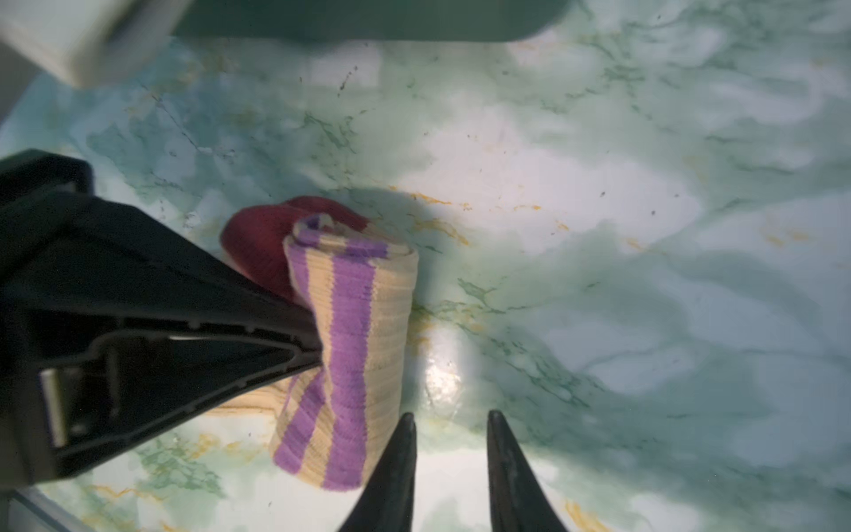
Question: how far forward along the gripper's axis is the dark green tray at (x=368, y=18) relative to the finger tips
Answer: About 10.1 centimetres along the axis.

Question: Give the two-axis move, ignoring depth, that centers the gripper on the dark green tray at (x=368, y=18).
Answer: You'd go 3.4 centimetres to the left and 11.7 centimetres up.

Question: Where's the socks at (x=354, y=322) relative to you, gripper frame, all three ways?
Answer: Looks like 3.0 centimetres to the left, 2.6 centimetres up and 1.8 centimetres forward.

